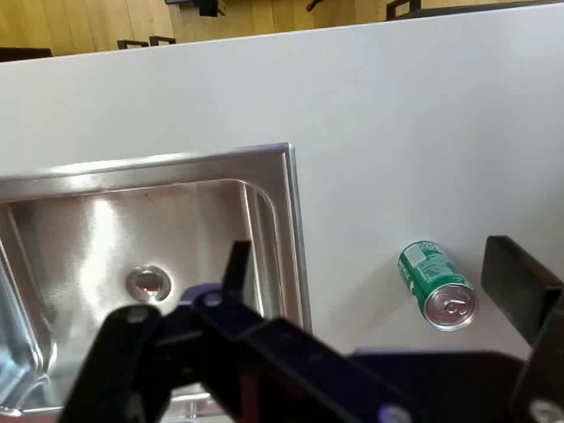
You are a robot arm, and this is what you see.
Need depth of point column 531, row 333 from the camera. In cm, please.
Approximately 13.0 centimetres
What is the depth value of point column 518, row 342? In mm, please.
Approximately 551 millimetres
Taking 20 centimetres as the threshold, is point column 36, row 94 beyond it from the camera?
Yes
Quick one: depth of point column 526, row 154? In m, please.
Approximately 0.468 metres
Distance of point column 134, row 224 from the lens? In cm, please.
Approximately 59.3 centimetres
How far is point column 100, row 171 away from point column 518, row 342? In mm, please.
Approximately 551 millimetres
